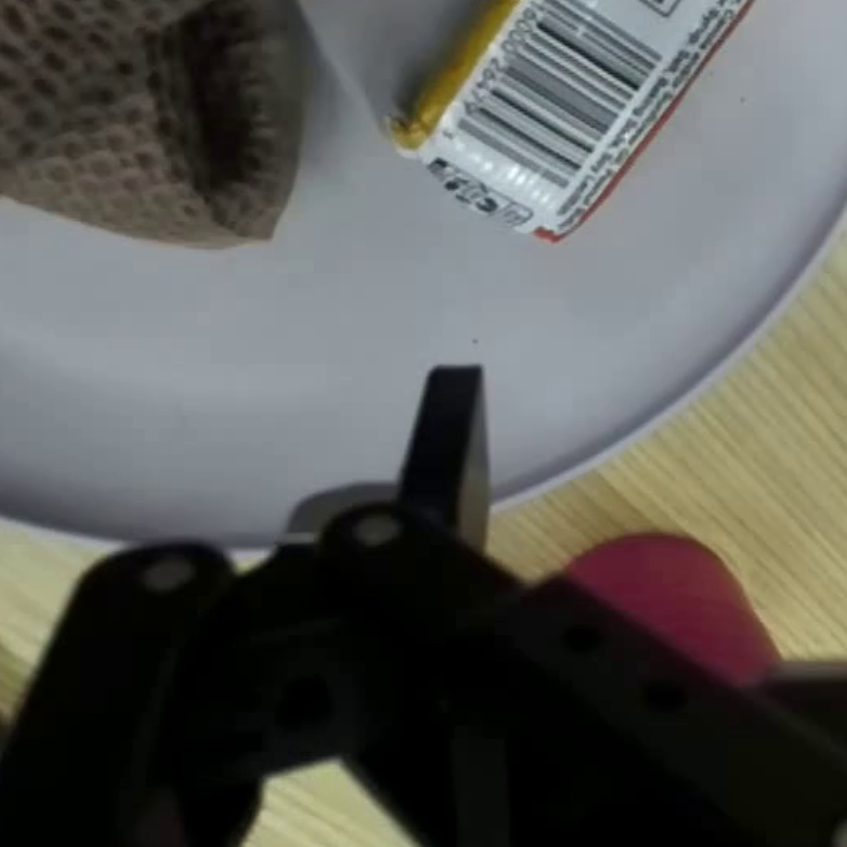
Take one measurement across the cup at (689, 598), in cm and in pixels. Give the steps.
Actual span ≈ 5.2 cm
Edge pixels: (599, 544), (776, 650)
Span in the image = √((776 - 599)² + (650 - 544)²) = 206 px
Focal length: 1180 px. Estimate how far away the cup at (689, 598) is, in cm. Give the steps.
Distance from the camera = focal length × actual span / span in the image = 1180 × 5.2 / 206 = 29.8 cm
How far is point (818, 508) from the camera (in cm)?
31.6
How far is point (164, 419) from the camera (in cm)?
26.3
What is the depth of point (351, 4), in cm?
22.9
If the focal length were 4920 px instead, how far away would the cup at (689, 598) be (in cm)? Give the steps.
Distance from the camera = focal length × actual span / span in the image = 4920 × 5.2 / 206 = 124.2 cm
